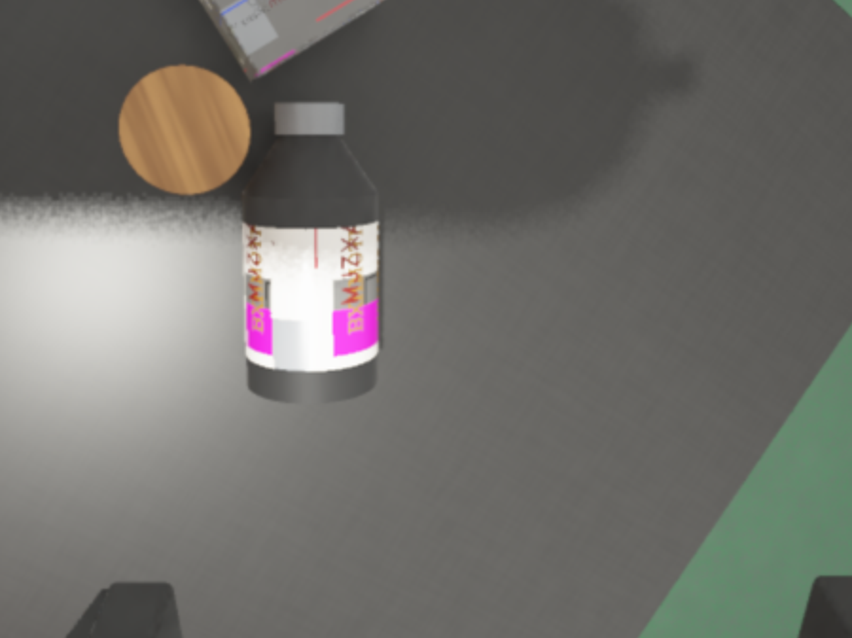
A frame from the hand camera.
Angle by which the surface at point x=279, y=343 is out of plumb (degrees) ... 55
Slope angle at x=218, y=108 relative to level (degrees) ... 0
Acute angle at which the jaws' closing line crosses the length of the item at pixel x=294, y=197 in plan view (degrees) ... 89
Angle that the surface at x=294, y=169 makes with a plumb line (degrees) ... 49
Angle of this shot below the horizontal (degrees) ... 69
